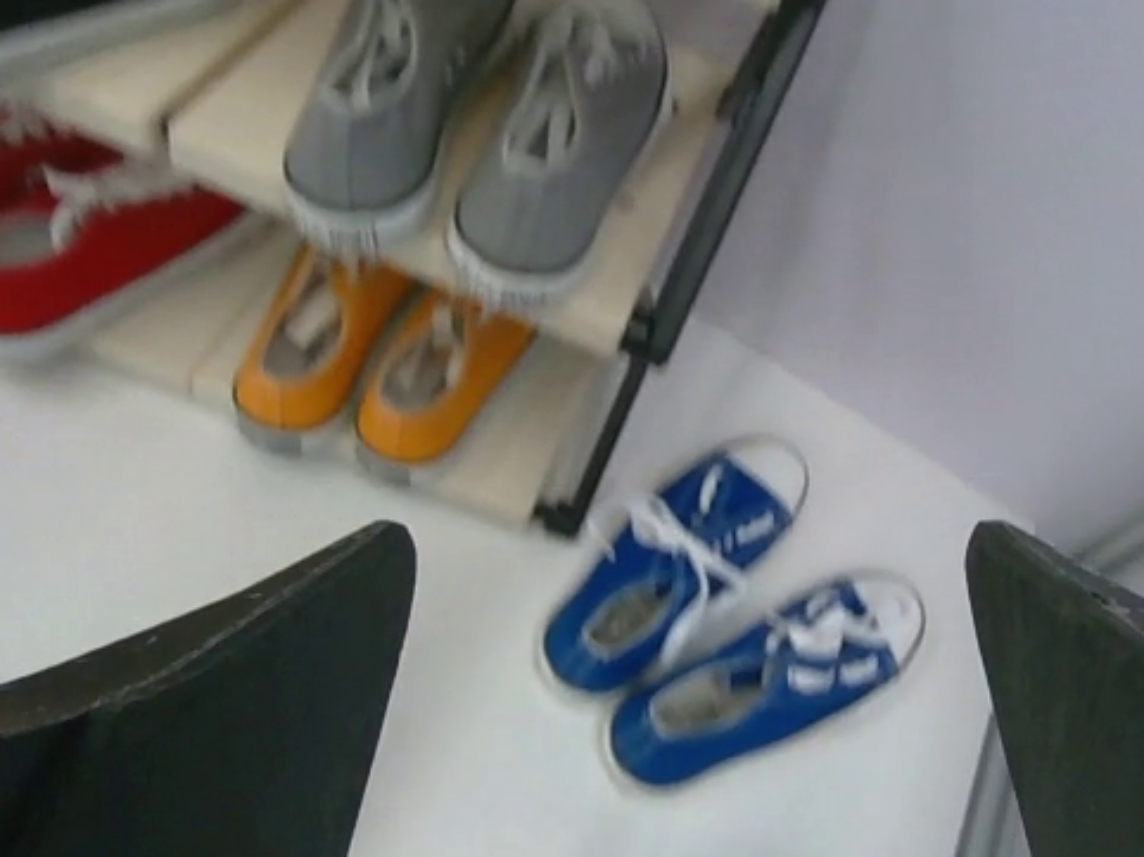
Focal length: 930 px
> Looking at the picture, what's the actual width of the outer blue shoe at 672,566 (inches)? A rough figure will do.
Approx. 3 inches.
> What is the depth value of the outer blue shoe at 672,566 (inches)? A rough figure will do.
Approx. 23 inches.
> What's the depth to the grey shoe at 430,24 (inches)? A rough figure will do.
Approx. 16 inches.
